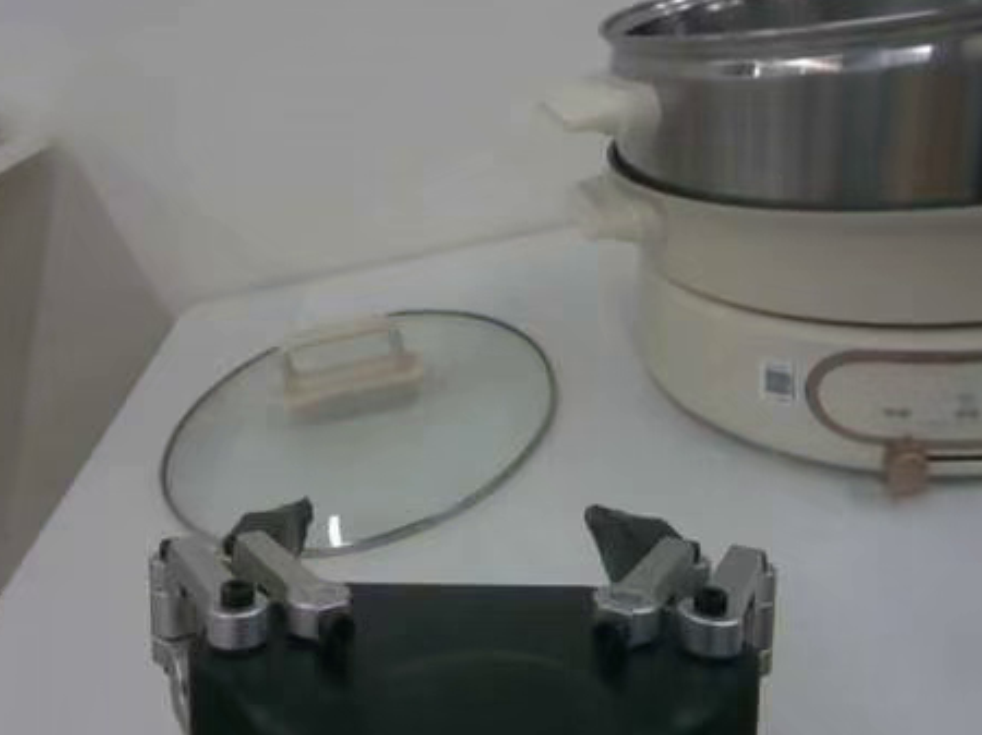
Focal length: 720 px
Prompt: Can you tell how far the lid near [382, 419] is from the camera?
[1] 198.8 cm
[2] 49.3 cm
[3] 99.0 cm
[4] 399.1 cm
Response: [2] 49.3 cm

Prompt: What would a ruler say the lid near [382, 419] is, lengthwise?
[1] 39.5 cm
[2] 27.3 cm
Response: [2] 27.3 cm

